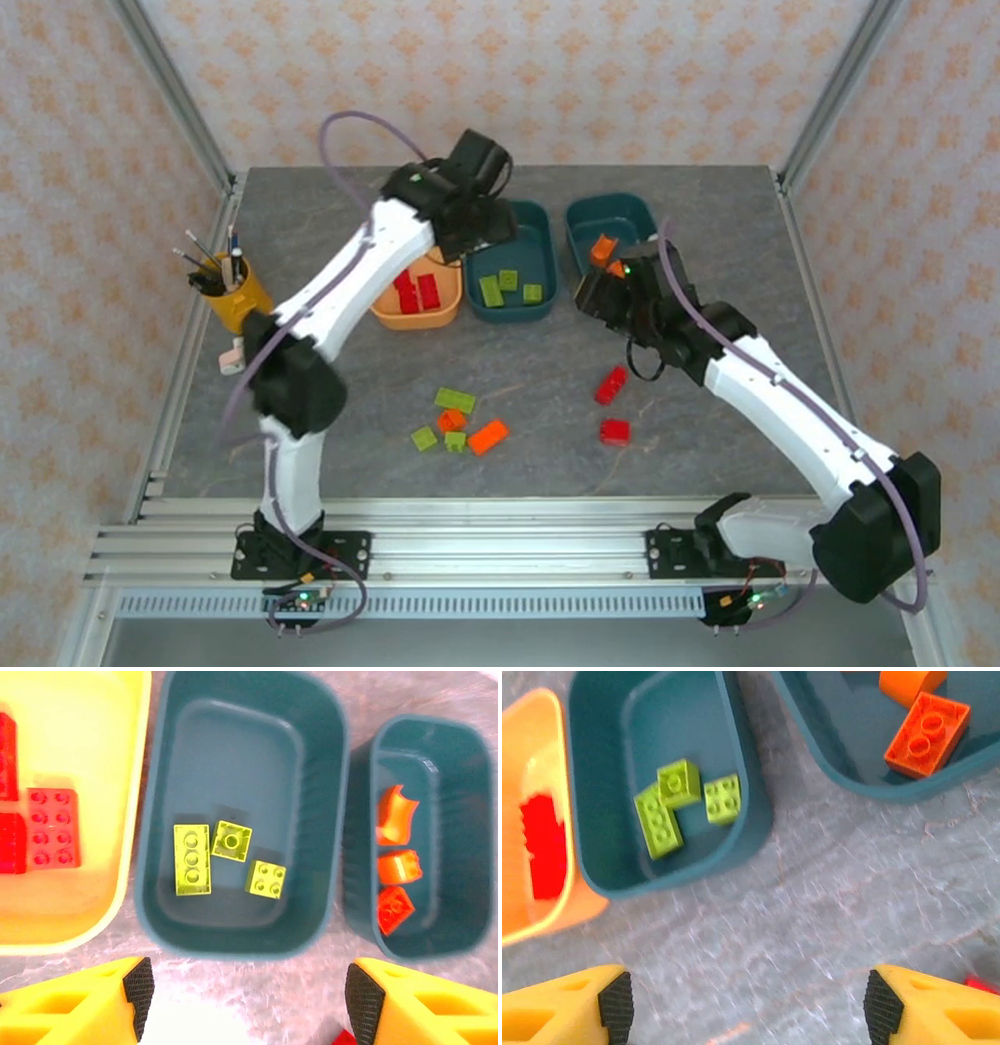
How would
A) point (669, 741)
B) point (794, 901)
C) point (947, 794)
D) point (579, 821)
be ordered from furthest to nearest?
point (669, 741)
point (579, 821)
point (794, 901)
point (947, 794)

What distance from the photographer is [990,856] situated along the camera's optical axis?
0.784 ft

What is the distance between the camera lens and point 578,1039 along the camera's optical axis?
68 millimetres

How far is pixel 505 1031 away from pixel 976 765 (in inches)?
8.29

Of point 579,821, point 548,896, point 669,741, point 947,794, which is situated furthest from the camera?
point 548,896

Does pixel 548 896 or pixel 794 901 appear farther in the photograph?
pixel 548 896

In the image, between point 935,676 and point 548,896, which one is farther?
point 548,896

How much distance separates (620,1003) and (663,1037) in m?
0.279

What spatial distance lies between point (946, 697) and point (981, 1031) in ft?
0.818

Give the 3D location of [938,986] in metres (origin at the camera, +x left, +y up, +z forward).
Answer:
(-0.037, -0.025, 0.079)

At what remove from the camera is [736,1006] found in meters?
0.307

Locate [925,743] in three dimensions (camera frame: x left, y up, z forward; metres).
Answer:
(-0.110, 0.072, 0.243)

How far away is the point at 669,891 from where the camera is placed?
353mm

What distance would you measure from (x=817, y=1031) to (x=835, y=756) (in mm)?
189

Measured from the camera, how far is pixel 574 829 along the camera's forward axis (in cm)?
32.0

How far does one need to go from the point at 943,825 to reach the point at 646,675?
1.024 ft

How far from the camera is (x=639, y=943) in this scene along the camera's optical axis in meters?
0.361

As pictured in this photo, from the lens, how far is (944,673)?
25.4 centimetres

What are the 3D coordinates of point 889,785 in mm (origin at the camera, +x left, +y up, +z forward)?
(-96, 50, 270)

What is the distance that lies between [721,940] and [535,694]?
12.39 inches

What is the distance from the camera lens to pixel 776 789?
0.314 m

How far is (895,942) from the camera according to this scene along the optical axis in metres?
0.259

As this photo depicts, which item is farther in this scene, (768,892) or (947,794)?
(768,892)
